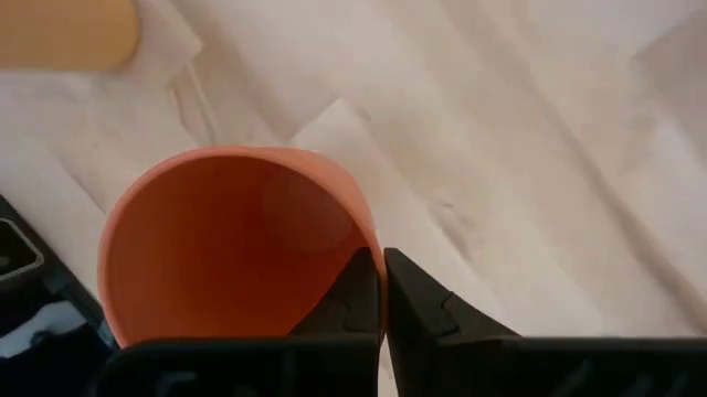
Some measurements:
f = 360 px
In the real scene, the point at (333, 154) and the point at (112, 56) are separated by 5.8 inches, point to point.
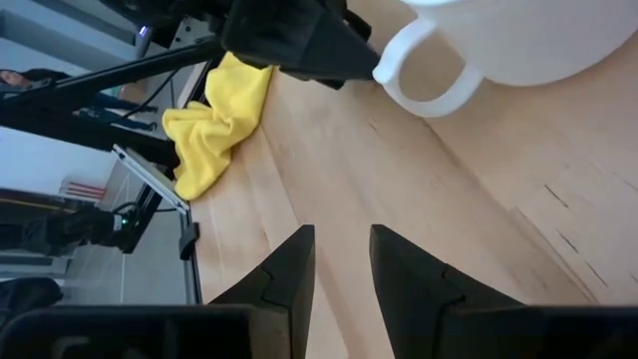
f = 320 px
In the real scene, the point at (274, 339) and the point at (529, 224) are separated by 6.3 inches, point to point.
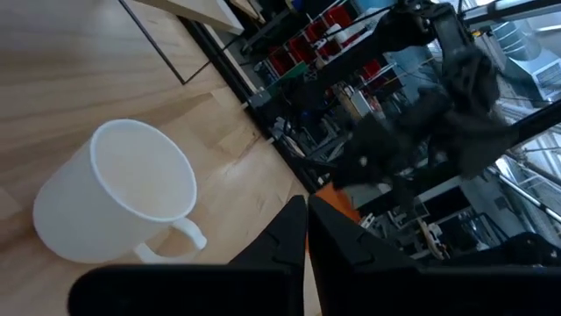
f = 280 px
In the real scene, the point at (352, 262) and the point at (383, 162) are separated by 14.1 inches, point to point.
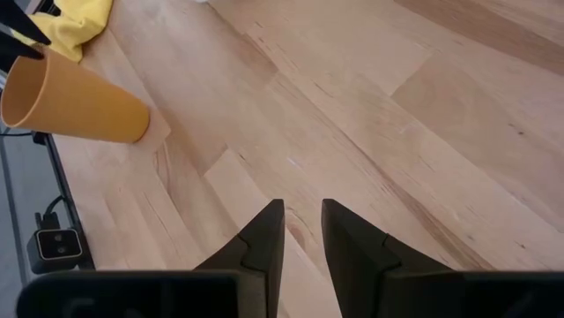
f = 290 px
In the real scene, the point at (345, 278) and the point at (402, 286) are separated by 1.2 inches, point to point.
